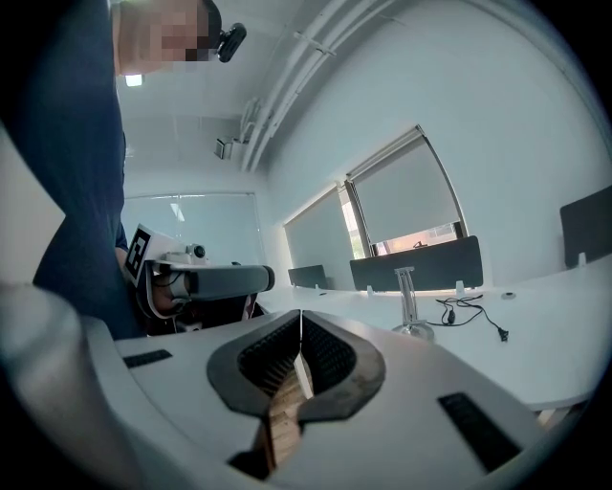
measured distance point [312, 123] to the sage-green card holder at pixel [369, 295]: no sage-green card holder visible
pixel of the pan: no pan in this image
